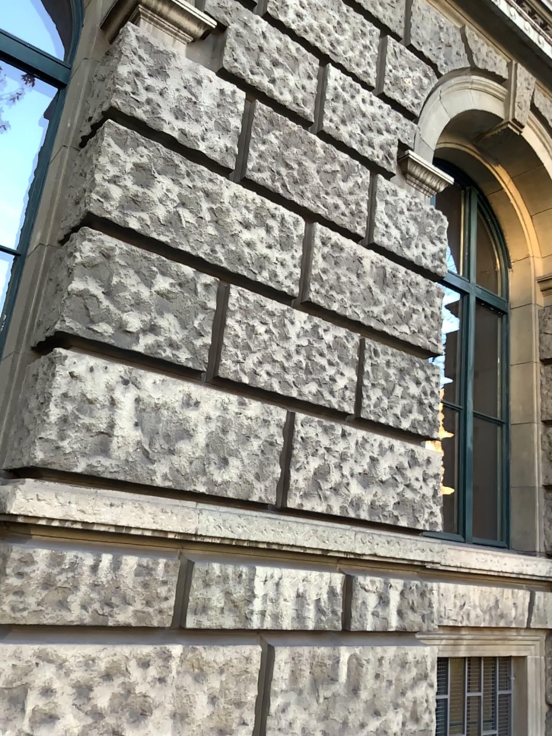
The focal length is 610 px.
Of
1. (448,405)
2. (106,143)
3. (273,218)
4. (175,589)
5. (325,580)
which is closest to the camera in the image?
(175,589)

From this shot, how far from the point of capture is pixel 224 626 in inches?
98.7

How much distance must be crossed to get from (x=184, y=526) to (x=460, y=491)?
275cm

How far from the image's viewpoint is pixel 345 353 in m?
3.18

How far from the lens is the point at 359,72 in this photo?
3.67m

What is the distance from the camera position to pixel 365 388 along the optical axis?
10.6 ft

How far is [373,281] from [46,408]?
1.91 m

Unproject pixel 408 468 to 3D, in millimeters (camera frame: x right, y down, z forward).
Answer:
(720, 586, 3309)

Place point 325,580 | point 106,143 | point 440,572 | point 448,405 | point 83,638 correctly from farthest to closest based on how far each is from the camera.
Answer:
point 448,405
point 440,572
point 325,580
point 106,143
point 83,638

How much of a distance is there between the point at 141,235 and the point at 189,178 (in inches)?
15.9

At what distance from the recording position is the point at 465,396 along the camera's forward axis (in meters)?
4.86

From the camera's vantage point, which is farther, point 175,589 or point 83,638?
point 175,589

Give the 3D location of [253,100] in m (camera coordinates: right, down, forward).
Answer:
(-0.11, -1.32, 3.12)

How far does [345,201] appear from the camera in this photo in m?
3.39

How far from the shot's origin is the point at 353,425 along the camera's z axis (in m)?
3.14

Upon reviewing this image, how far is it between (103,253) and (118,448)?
79cm

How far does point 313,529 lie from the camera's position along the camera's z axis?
285cm

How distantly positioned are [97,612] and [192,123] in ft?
6.93

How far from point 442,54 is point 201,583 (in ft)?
12.8

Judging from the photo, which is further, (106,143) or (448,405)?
(448,405)

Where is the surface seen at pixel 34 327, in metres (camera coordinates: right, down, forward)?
(-1.01, -0.14, 2.58)

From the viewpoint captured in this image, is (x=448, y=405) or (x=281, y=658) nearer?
(x=281, y=658)

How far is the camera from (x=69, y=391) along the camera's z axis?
89.3 inches
